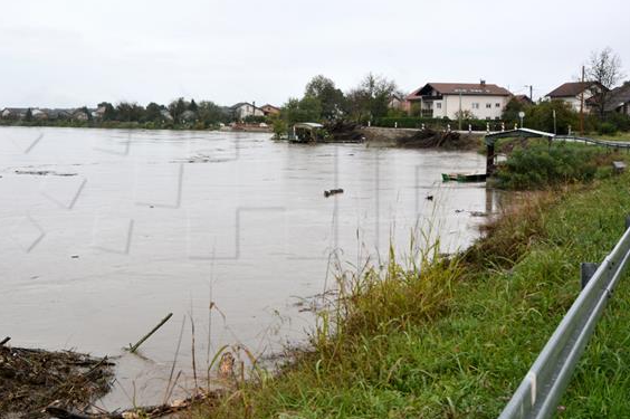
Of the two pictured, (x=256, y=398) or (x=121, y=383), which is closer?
(x=256, y=398)

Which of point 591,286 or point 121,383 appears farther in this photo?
point 121,383

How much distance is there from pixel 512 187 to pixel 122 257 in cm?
1735

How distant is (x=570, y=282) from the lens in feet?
23.4

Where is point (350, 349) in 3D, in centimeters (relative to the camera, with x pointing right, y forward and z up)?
(29, 660, -117)

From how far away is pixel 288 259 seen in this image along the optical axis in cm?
1386

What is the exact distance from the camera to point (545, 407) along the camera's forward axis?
337 centimetres

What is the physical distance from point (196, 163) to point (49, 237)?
28752 mm

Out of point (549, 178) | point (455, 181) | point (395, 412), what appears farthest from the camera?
point (455, 181)

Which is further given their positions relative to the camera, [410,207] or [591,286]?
[410,207]

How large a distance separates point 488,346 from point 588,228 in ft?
19.1

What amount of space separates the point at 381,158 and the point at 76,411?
46.6 m

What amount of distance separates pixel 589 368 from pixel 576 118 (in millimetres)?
67438

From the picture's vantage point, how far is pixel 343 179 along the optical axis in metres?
33.1

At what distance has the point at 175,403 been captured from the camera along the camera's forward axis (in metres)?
6.12

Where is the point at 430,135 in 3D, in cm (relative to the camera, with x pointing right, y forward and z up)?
(1072, 7262, 686)

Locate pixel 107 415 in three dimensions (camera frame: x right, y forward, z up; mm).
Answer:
(-1618, 6058, -1604)

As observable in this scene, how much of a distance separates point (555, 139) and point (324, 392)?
36701 millimetres

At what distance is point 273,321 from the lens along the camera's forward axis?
9652 mm

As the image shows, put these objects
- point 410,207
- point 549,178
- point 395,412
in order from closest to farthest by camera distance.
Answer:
point 395,412 < point 410,207 < point 549,178

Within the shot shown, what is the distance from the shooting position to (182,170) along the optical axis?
38576 millimetres

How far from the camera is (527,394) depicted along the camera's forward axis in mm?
3066

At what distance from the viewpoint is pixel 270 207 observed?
22.5 m
